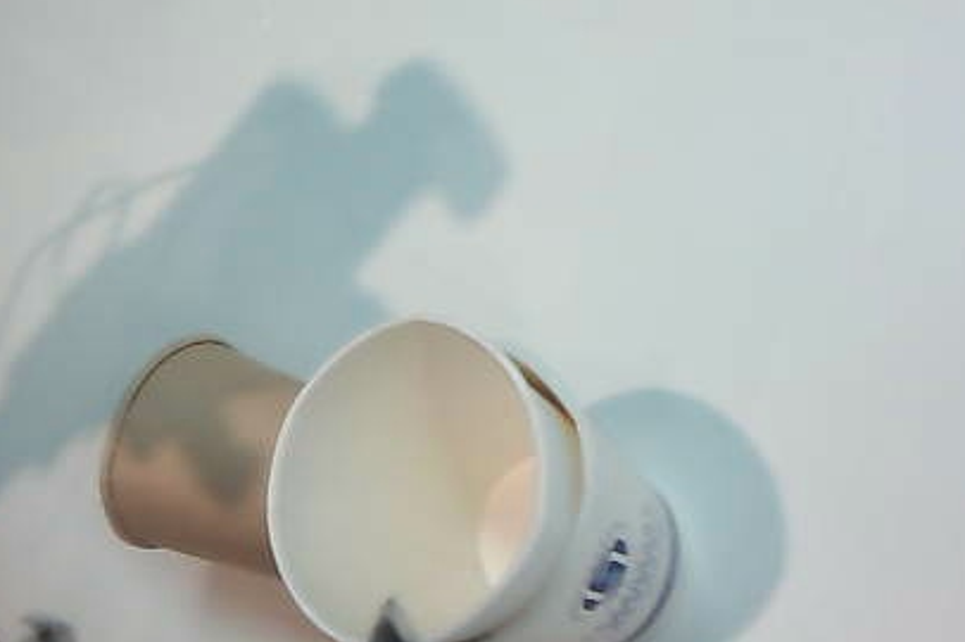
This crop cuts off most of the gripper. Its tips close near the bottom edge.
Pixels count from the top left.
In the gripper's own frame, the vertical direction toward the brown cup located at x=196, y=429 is down.
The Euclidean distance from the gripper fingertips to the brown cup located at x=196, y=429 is 25.6 cm.
